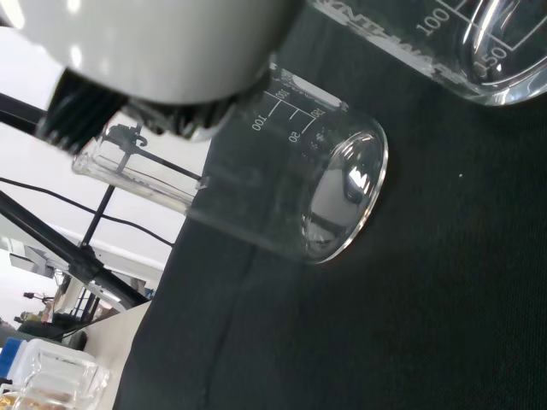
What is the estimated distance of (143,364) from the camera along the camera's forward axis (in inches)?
16.13

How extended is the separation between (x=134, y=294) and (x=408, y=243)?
51.9cm

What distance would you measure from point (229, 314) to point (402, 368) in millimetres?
152

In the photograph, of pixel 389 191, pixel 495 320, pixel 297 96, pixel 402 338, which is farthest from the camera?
pixel 297 96

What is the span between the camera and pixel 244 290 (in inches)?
10.63

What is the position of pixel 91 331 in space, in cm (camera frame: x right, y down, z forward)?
(-30.0, 20.5, 85.8)

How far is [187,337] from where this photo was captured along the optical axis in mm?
332

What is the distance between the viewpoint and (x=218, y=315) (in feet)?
0.962

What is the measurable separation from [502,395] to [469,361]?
1.2cm

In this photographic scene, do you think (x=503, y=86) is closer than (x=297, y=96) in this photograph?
Yes

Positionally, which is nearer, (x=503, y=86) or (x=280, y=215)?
(x=503, y=86)

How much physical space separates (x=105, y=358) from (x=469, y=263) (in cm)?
57.5

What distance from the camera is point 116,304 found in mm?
635

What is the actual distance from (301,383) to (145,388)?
0.745 feet

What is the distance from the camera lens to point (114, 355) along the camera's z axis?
22.40 inches

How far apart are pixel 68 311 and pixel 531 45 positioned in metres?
2.989

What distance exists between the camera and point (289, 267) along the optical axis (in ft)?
0.757

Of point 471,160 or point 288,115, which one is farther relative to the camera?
point 288,115

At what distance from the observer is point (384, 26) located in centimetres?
12.3

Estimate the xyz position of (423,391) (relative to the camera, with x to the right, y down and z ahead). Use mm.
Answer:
(36, 45, 127)

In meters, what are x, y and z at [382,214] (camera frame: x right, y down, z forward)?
(0.036, 0.003, 0.177)

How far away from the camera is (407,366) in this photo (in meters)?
0.136

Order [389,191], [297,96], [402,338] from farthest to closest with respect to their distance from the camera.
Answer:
[297,96] → [389,191] → [402,338]
